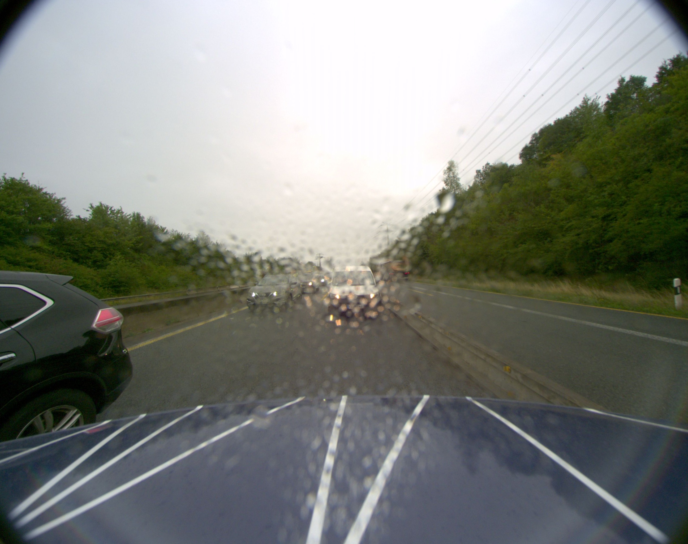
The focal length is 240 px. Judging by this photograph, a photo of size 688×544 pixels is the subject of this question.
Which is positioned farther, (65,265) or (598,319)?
(65,265)

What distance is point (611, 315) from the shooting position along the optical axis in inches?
295

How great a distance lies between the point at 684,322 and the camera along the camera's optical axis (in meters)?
6.57

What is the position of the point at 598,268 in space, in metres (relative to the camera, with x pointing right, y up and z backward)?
(13.39, 0.34, -12.75)

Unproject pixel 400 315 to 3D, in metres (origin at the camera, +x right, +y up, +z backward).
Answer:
(1.76, -1.28, -7.65)

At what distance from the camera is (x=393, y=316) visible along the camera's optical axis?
849 cm

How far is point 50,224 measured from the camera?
87.1 ft

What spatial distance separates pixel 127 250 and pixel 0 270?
1440 centimetres

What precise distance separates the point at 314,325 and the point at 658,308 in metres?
10.7

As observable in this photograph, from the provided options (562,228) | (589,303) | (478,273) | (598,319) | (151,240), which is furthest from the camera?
(151,240)

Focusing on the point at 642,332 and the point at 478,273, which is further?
the point at 478,273

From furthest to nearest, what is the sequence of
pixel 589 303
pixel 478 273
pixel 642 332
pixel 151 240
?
pixel 151 240, pixel 478 273, pixel 589 303, pixel 642 332

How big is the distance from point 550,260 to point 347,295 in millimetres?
13781

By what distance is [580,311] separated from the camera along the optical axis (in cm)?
846

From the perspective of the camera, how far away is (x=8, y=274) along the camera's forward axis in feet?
67.1

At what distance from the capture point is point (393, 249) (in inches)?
2659

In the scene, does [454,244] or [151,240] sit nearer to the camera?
[454,244]

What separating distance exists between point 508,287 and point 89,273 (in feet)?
136

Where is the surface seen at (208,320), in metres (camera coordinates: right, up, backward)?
(-5.37, -1.79, -9.47)

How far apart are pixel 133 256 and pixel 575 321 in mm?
47989

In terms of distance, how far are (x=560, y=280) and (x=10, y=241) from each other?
151 ft

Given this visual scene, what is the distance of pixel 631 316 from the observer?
7406mm

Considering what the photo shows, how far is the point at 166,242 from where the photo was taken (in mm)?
46864
